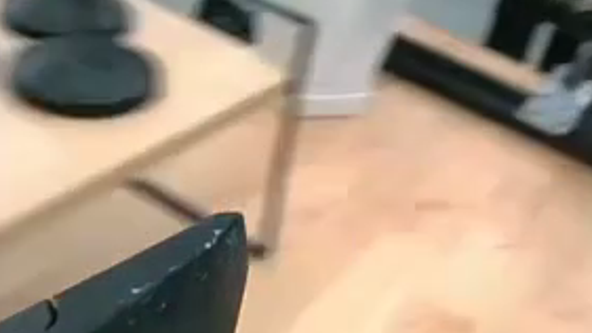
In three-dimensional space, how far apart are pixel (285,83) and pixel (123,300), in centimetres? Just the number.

32.1

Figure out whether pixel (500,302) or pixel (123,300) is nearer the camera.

pixel (123,300)

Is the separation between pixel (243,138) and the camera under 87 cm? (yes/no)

yes

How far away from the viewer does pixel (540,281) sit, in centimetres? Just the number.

51.6

